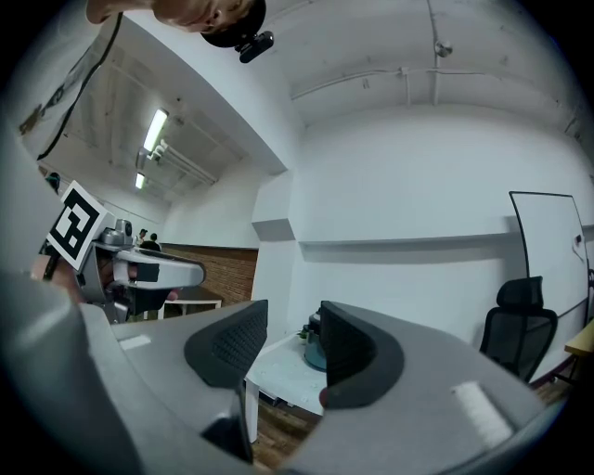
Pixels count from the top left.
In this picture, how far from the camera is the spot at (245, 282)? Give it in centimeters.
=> 155.1 cm
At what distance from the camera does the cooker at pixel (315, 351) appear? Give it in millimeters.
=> 516 mm
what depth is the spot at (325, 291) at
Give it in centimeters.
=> 104.9 cm
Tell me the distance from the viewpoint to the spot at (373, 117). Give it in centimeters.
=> 112.1 cm
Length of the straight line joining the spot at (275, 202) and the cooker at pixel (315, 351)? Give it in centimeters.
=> 105.3 cm
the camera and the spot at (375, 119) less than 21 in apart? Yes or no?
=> No
